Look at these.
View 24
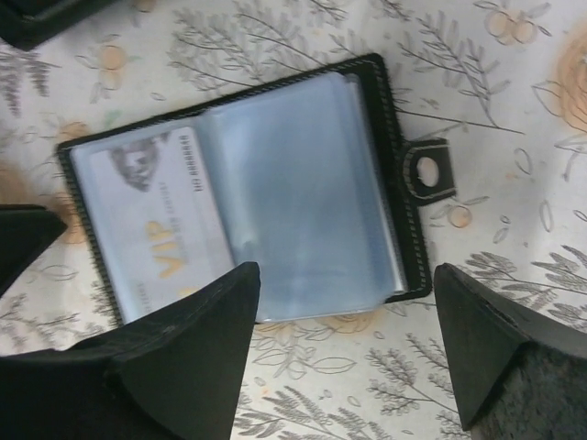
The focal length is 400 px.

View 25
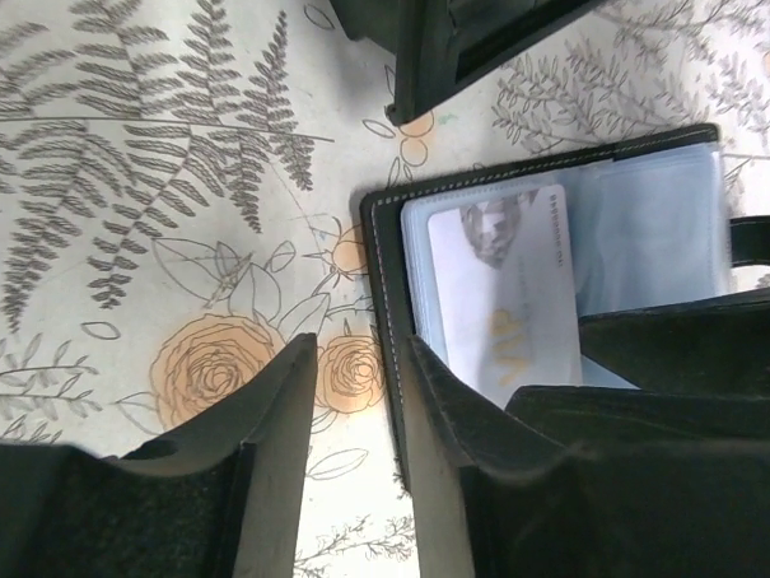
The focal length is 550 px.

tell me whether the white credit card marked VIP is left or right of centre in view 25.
right

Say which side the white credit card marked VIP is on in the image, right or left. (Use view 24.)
left

